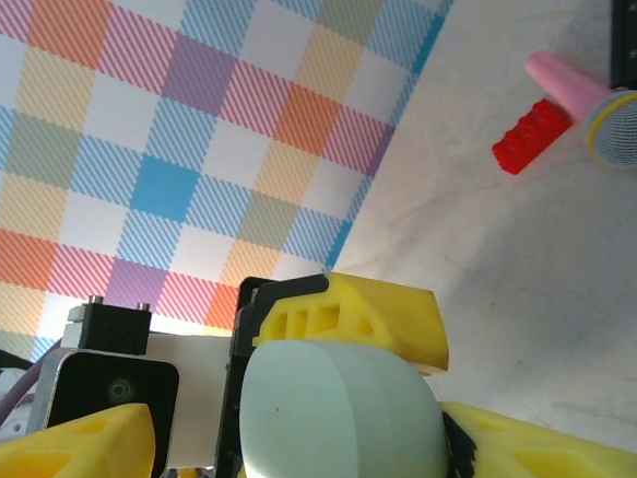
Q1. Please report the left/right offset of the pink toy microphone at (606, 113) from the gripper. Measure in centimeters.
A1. right: 22.1 centimeters

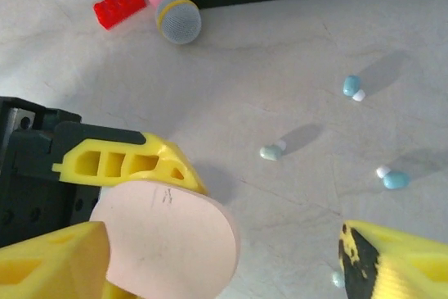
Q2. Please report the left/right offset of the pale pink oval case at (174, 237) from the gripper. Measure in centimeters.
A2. left: 1.8 centimeters

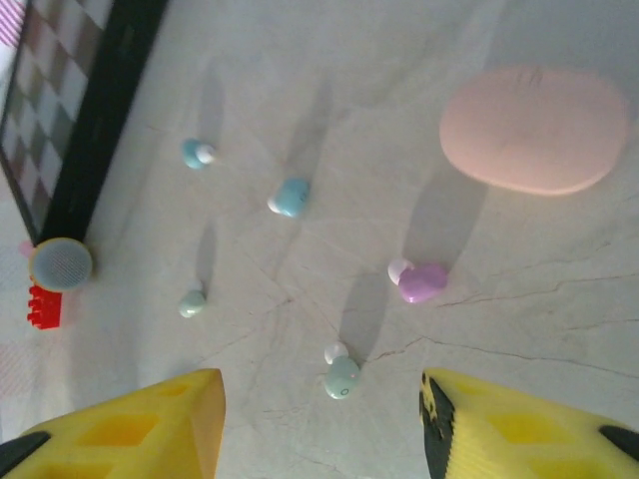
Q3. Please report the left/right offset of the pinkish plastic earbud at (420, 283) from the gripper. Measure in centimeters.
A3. right: 4.3 centimeters

